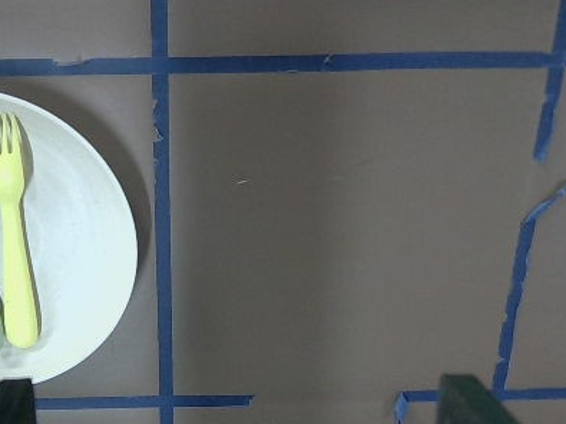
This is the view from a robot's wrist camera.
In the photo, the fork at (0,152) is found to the left of the gripper.
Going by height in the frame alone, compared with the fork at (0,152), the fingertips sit lower.
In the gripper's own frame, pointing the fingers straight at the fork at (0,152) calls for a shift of 12.9 cm to the left and 3.3 cm up.
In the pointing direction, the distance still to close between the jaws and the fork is 25.2 cm.
